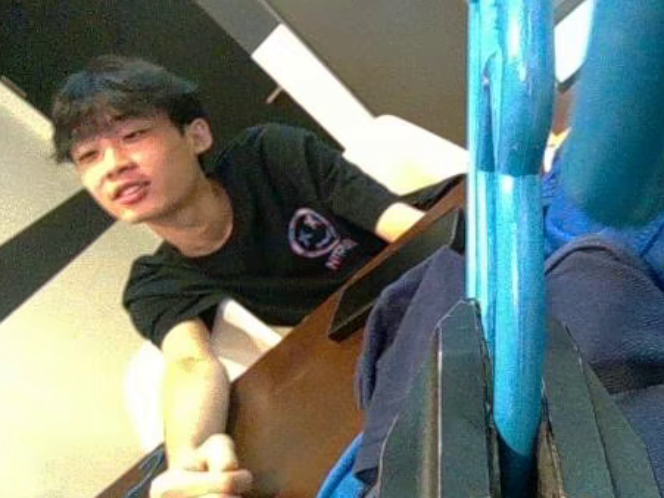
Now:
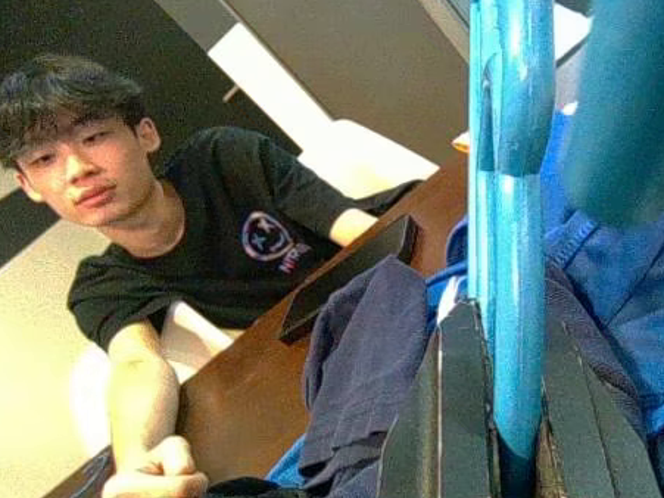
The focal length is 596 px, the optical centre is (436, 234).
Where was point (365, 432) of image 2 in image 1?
hidden
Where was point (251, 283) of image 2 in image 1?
[298, 280]
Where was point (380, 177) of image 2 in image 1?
[425, 172]
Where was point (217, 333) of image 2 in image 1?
[266, 331]
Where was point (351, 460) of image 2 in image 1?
hidden
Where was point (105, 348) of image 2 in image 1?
[158, 346]
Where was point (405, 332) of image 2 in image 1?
hidden
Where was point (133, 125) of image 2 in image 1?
[179, 125]
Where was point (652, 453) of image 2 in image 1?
out of view
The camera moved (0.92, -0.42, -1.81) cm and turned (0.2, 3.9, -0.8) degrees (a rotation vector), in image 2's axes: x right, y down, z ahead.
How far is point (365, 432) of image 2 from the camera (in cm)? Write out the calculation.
Same point in image 1: hidden, so can't triangulate
Depth by eye ≈ 27.9 cm
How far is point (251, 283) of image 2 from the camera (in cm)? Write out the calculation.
Same point in image 1: (298, 280)
Lens distortion: small
Without the rotation = (298, 280) rotated by (-0.2, -3.9, 0.8) degrees = (254, 281)
Shift in x = 254 − 251 = 3 px, too small to triangulate
Depth by eye ≈ 92.6 cm
